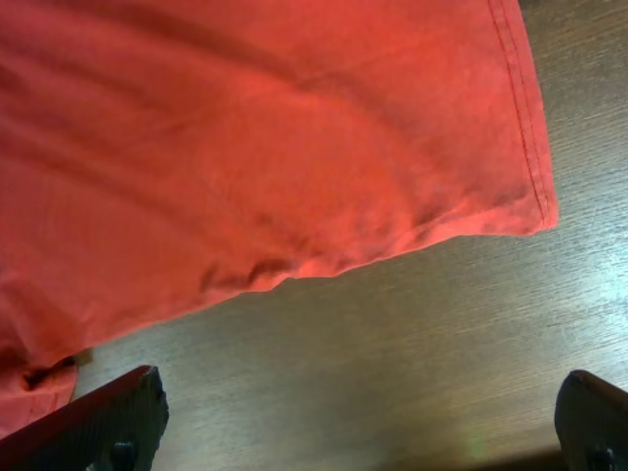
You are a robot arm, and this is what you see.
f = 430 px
Q: If the end effector travels 500 mm straight along where it's pointed, does it stop short of the red fabric at (209, 148)? Yes or no?
A: no
Q: In which direction and by how much should the end effector translate sideways to align with the red fabric at (209, 148)?
A: 98 mm to the left
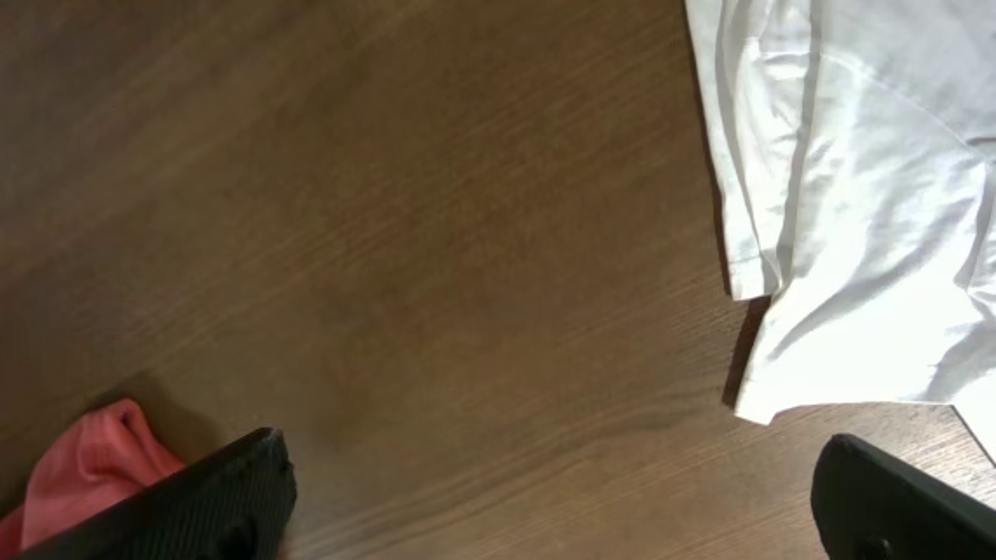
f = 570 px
Q: If the end effector travels 100 mm straight along where it's pointed, does it stop short of the red fabric at (107, 461)? Yes or no?
A: yes
Q: In which direction and by how much should the end effector translate sideways to align with the red fabric at (107, 461)?
A: 297 mm to the left
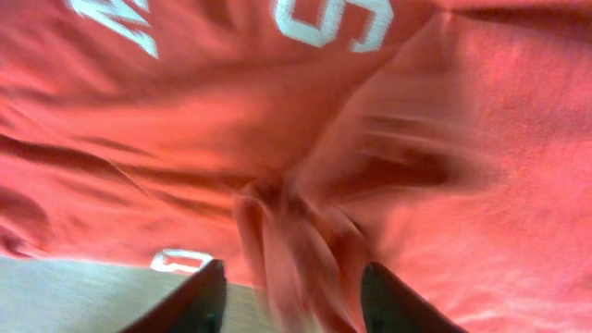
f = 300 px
Q: If the end effector travels 52 mm straight along where it's pointed, does it stop short of the red fabric at (416, 139)? Yes or no?
A: yes
Q: In which direction and by how much should the end effector translate sideways to align with the red fabric at (416, 139)?
A: 62 mm to the right
